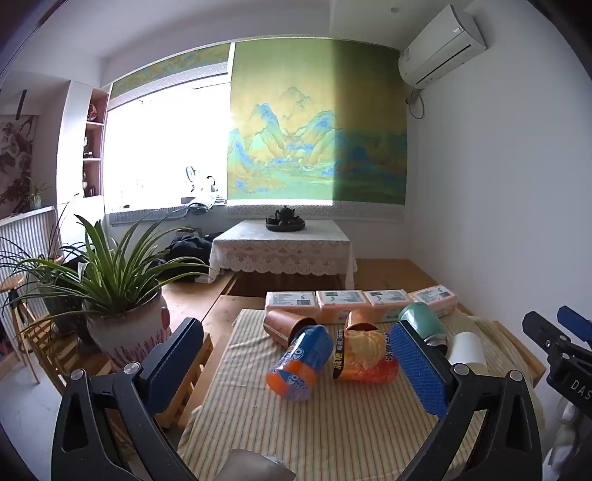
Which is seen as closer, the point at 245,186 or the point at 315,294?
the point at 315,294

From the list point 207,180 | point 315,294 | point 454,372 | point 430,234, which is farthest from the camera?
point 207,180

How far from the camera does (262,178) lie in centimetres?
174.2

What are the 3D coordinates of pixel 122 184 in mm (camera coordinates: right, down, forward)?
(-2206, -850, 2149)

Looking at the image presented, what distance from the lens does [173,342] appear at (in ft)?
0.26

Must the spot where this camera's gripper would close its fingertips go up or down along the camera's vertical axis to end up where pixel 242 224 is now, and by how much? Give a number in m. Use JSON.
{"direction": "up", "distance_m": 0.222}

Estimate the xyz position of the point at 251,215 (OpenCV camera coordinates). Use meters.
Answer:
(-0.367, -0.287, 1.801)

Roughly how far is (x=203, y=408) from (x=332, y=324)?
1.035ft

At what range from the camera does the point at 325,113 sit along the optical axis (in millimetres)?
1568

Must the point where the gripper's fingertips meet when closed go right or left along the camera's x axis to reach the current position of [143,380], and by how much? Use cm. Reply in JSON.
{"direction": "left", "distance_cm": 5.4}

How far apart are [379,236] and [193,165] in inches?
86.14

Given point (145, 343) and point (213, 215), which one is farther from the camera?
point (213, 215)

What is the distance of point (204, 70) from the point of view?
4.593 feet

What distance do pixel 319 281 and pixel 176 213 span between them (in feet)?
4.56

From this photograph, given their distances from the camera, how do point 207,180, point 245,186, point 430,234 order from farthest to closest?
point 207,180, point 245,186, point 430,234

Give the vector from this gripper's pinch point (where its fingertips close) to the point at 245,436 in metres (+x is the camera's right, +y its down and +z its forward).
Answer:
(-0.067, 0.204, 0.085)

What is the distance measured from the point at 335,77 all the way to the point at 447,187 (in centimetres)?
124.3

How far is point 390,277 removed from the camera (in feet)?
5.03

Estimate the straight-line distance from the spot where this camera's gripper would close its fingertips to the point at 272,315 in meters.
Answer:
0.30

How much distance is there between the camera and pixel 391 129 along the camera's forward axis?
1582 millimetres

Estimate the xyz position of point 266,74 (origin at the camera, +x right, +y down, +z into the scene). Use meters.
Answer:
(-0.250, -1.463, 1.456)

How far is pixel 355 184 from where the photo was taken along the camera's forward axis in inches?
68.46

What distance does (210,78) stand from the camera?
147.4 centimetres

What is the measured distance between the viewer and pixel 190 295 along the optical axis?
1195 millimetres

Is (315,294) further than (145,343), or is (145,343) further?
(315,294)

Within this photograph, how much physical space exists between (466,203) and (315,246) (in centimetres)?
95.8

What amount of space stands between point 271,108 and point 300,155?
47.1 cm
